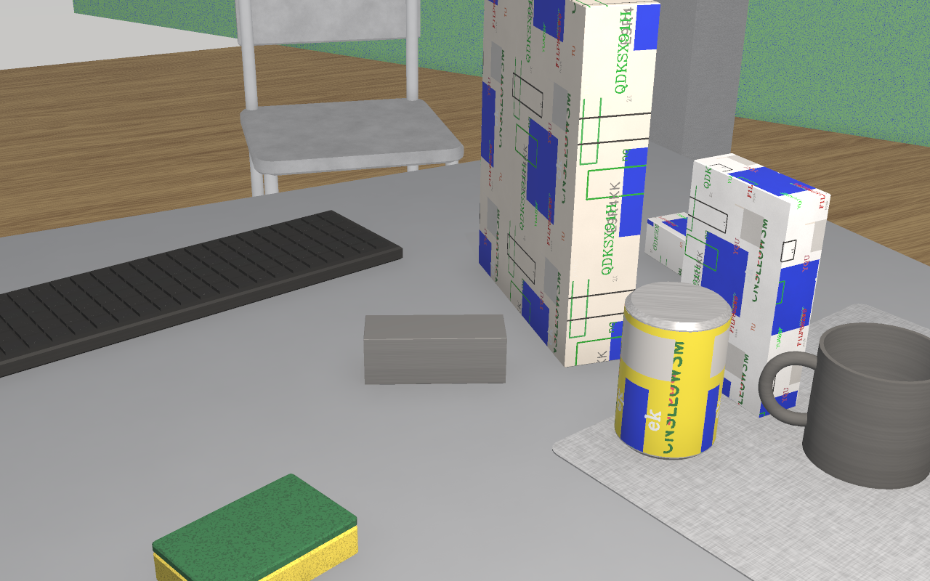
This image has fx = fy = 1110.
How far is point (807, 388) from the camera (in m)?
0.885
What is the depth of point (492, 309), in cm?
100.8
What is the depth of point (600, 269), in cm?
88.2
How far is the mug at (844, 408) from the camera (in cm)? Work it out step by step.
Real span ≈ 11.4 cm
Endpoints: (844, 324), (844, 481)
Span in pixels = 481 - 324 = 157 px
Depth = focal length × real span / span in pixels = 1110 × 11.4 / 157 = 80.6 cm
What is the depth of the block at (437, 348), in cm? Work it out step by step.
Real span ≈ 11.2 cm
Endpoints: (364, 350), (506, 348)
Span in pixels = √((506 - 364)² + (350 - 348)²) = 142 px
Depth = focal length × real span / span in pixels = 1110 × 11.2 / 142 = 87.5 cm
